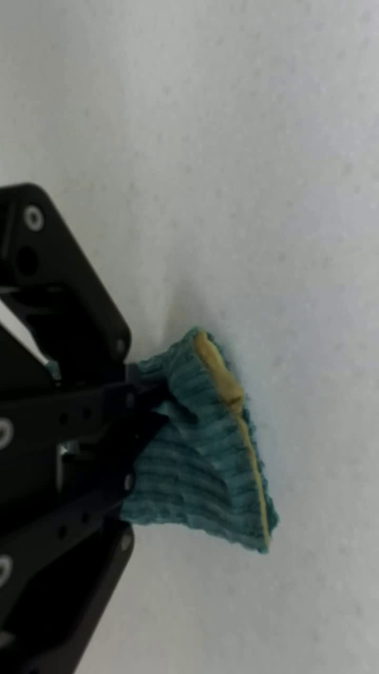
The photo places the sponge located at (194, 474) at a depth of 14.5 centimeters.
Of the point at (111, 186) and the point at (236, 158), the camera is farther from the point at (111, 186).
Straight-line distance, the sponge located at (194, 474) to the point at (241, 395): 3.5 centimeters.
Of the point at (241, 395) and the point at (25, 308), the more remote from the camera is the point at (241, 395).
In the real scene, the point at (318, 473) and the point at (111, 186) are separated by 15.9 centimeters, point to point.
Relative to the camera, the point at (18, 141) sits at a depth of 22.5 centimeters.
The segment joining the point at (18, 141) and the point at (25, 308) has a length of 16.9 centimeters.
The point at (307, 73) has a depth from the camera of 14.3 centimeters.
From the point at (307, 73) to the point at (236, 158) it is 3.8 centimeters.
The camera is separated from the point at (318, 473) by 14.1 centimeters.
